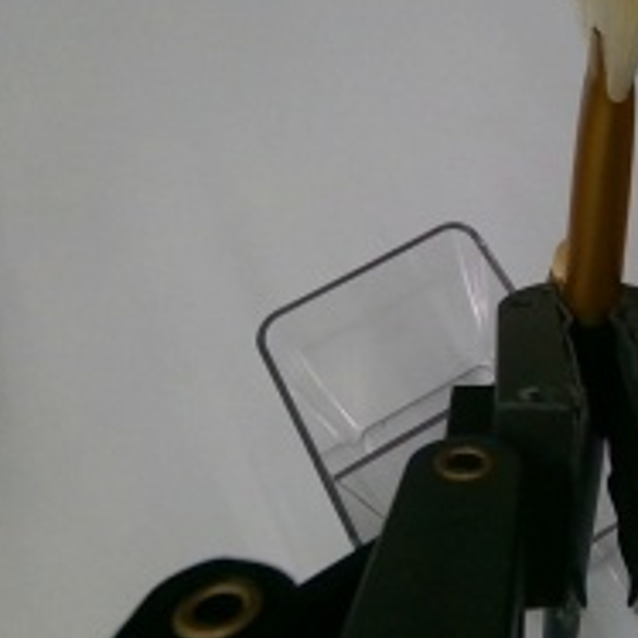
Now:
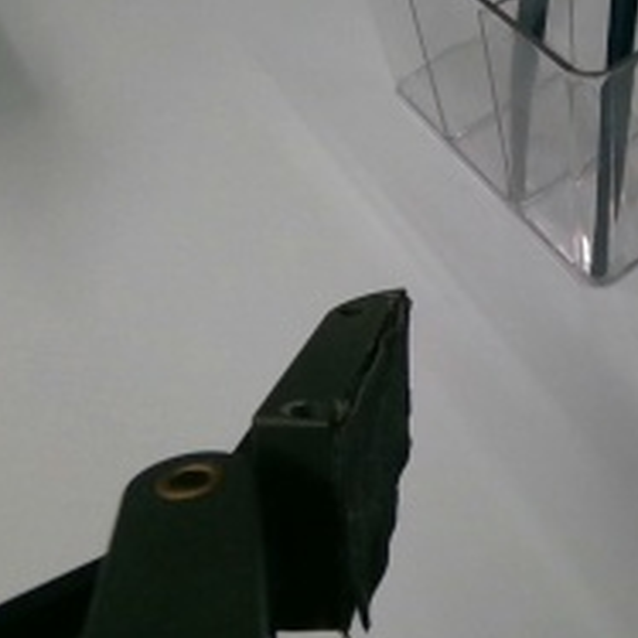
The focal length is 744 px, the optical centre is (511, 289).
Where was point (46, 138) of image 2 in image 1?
out of view
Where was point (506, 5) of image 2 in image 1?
hidden
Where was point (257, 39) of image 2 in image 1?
[214, 324]
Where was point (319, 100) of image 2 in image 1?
[269, 436]
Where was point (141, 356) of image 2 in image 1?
out of view
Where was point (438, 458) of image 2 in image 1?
out of view
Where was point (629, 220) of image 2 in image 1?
out of view
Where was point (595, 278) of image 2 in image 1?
out of view
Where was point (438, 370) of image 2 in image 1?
out of view
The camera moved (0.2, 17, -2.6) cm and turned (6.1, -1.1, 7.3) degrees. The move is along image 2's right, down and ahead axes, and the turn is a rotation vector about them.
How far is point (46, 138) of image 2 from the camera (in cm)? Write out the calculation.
Match in image 1: out of view, so can't triangulate
Depth by eye: about 30.8 cm
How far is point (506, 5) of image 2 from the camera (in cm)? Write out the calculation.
Match in image 1: hidden, so can't triangulate
Depth by eye: about 18.9 cm
